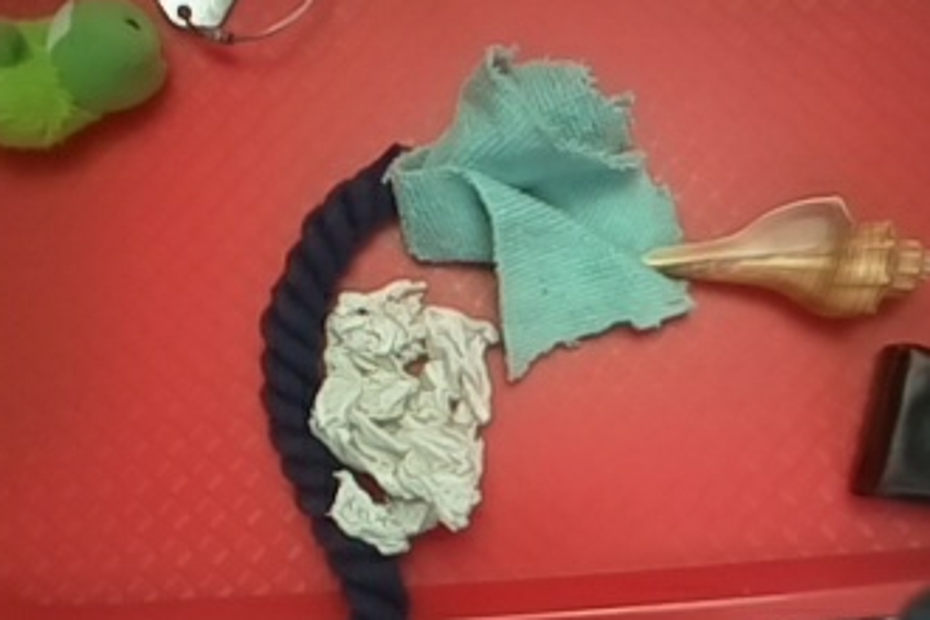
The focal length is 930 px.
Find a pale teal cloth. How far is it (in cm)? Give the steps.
Location: (534, 209)
Opposite edges: (474, 75), (588, 335)
Size in pixels = √((588 − 474)² + (335 − 75)²) = 284 px
Actual size ≈ 7.9 cm
Depth = focal length × actual size ÷ size in pixels = 930 × 7.9 ÷ 284 = 25.9 cm
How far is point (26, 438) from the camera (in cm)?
27.9
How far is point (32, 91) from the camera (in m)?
0.254
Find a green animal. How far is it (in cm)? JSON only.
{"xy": [46, 71], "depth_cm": 25.4}
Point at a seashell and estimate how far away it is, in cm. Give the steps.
Location: (807, 257)
Opposite edges: (786, 298), (813, 197)
Size in pixels = √((813 − 786)² + (298 − 197)²) = 105 px
Actual size ≈ 3.0 cm
Depth = focal length × actual size ÷ size in pixels = 930 × 3.0 ÷ 105 = 26.6 cm
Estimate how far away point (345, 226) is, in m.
0.270
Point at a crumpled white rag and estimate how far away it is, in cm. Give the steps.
Location: (404, 412)
Opposite edges: (383, 550), (419, 282)
Size in pixels = √((419 − 383)² + (550 − 282)²) = 270 px
Actual size ≈ 7.9 cm
Depth = focal length × actual size ÷ size in pixels = 930 × 7.9 ÷ 270 = 27.2 cm
